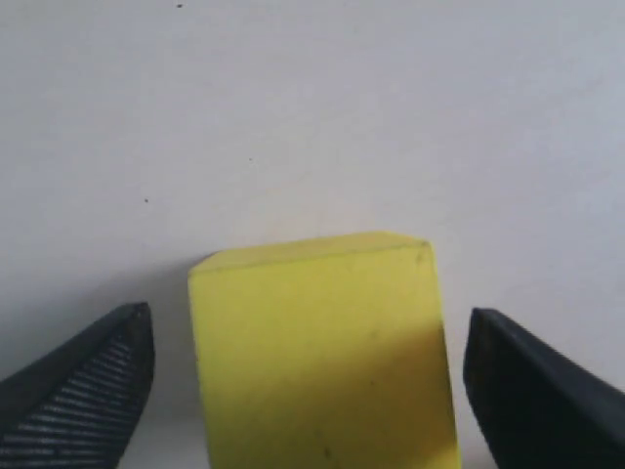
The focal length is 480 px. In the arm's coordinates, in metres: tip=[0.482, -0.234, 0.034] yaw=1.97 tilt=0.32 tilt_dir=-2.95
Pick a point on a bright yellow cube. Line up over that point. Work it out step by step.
Bright yellow cube: pixel (322, 357)
Spot straight below the gripper: (317, 341)
Error right in the picture: about 0.001 m
Error up in the picture: about -0.001 m
Picture right, in the arm's axes = (cos(yaw), sin(yaw)) = (cos(1.97), sin(1.97)) = (-0.389, 0.921)
Picture up, in the arm's axes = (-sin(yaw), cos(yaw)) = (-0.921, -0.389)
Move = error right * picture right + error up * picture up = 0.001 * (-0.389, 0.921) + (-0.001) * (-0.921, -0.389) = (0.001, 0.001) m
New position = tip + move = (0.482, -0.234) + (0.001, 0.001) = (0.483, -0.233) m
Length of the move = sqrt(0.001^2 + 0.001^2) = 0.001 m
Already lined up (within 0.02 m)? 0.001 < 0.02, so yes
